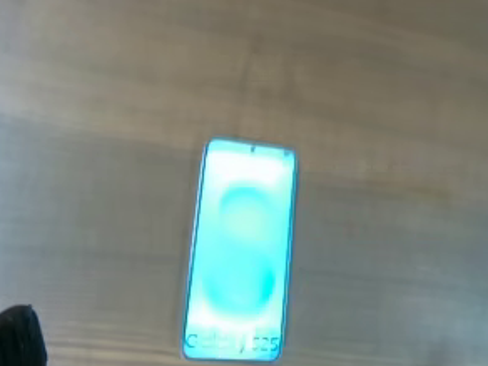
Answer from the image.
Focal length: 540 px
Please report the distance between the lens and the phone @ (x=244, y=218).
Roughly 15.5 in.
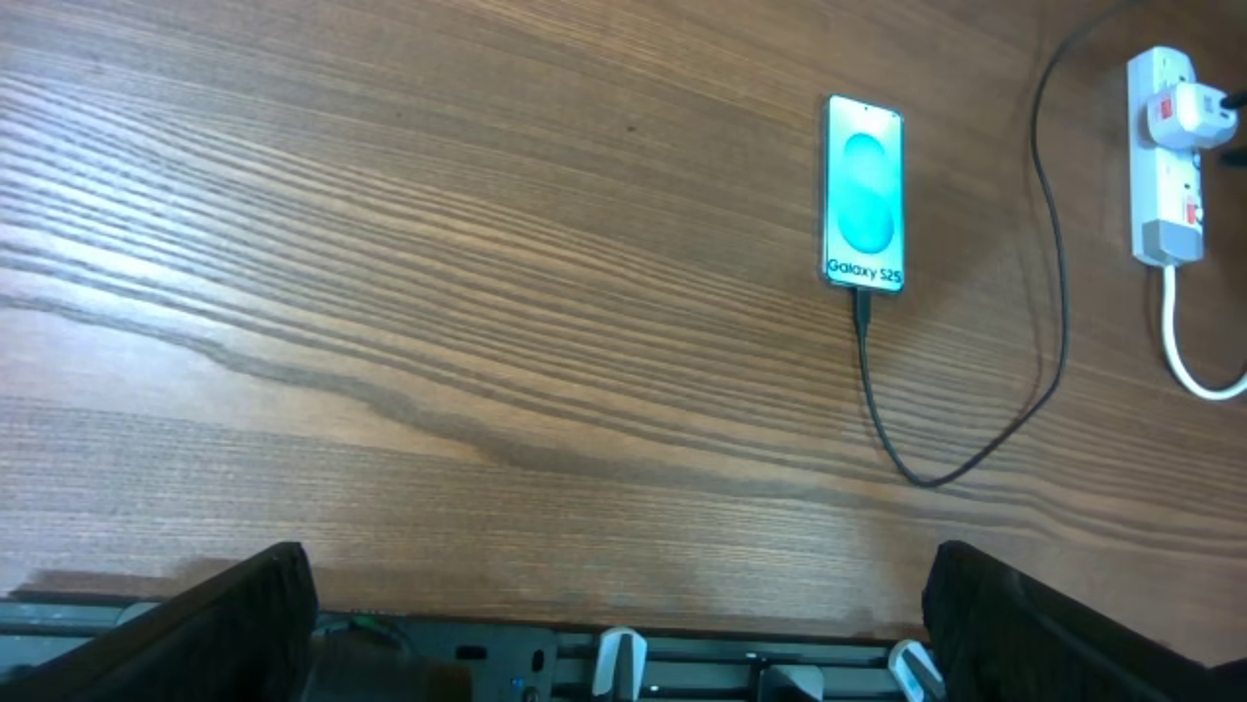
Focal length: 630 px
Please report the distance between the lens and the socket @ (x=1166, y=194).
Roughly 21.8 in.
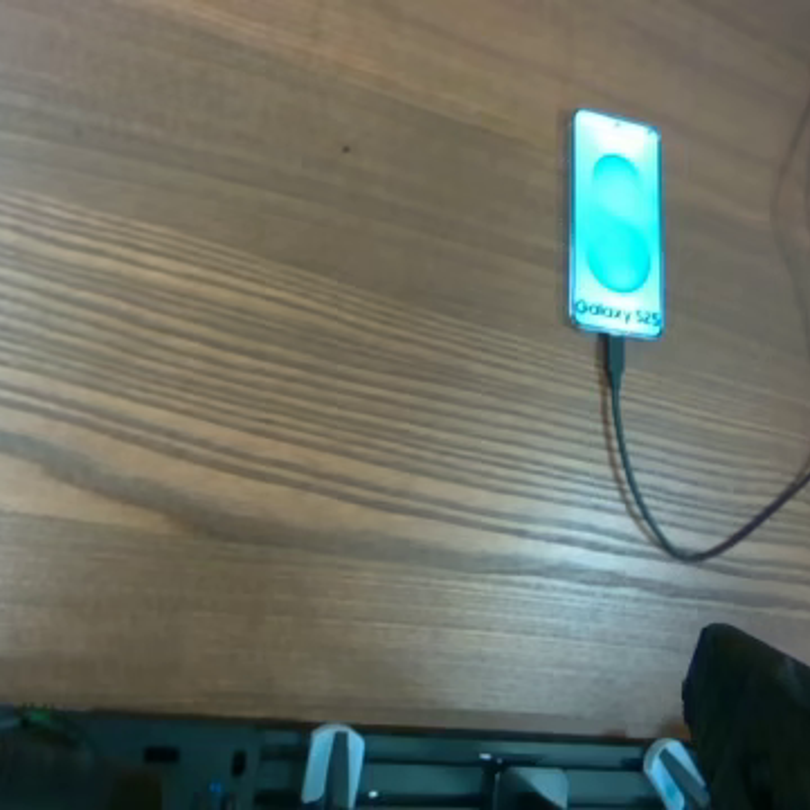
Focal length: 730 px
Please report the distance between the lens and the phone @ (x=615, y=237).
Roughly 18.2 in.
